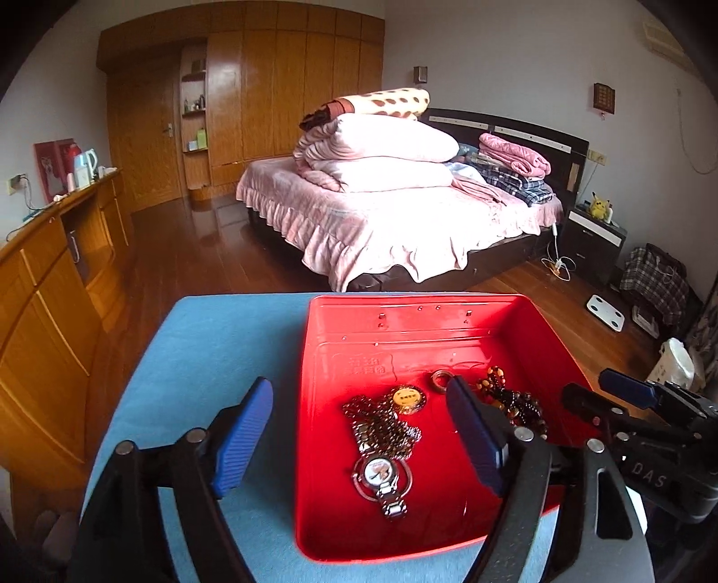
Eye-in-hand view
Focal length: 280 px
Q: Where along the depth axis is pixel <133, 205>, counting from the camera? Give it in m. No need to be exact. Just the number.
A: 2.4
Q: Which is closer to where the photo was taken from, pixel <210, 99> or pixel <431, 188>?
A: pixel <431, 188>
Q: Tell me how far it is between pixel <133, 205> and pixel <431, 188>. Give it in m. No need to be exact. Just the number.
A: 3.5
Q: Is pixel <548, 372> further back in the scene than pixel <492, 111>?
A: no
